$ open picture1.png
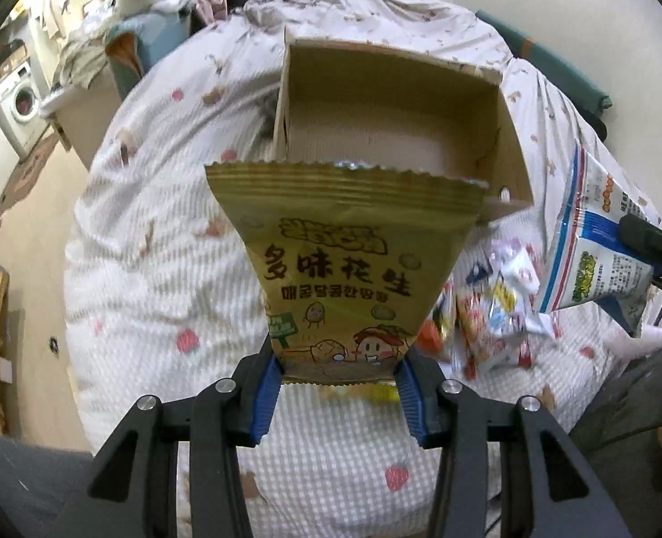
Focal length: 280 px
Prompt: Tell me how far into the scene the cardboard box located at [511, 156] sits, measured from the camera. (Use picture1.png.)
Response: 268 mm.

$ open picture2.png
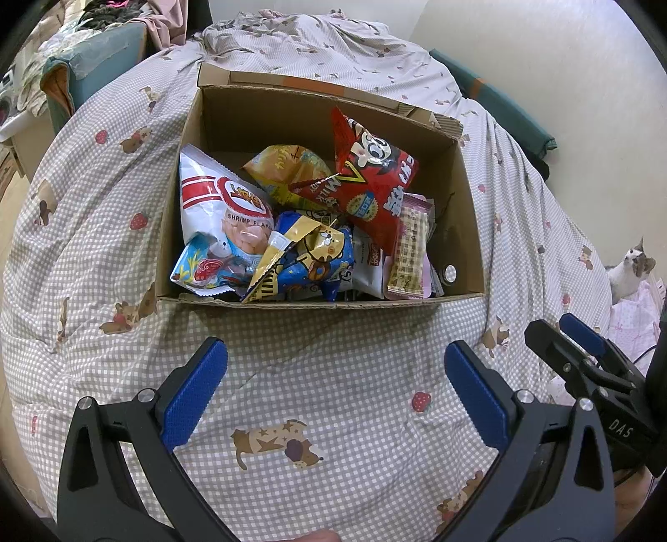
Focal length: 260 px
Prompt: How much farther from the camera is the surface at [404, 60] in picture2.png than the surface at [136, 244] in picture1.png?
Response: 560 mm.

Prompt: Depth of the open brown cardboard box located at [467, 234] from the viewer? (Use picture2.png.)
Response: 248 mm.

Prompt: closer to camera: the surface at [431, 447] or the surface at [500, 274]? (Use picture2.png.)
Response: The surface at [431, 447].

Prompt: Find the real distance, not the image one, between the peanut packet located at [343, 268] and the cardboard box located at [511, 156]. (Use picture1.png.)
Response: 331 mm.

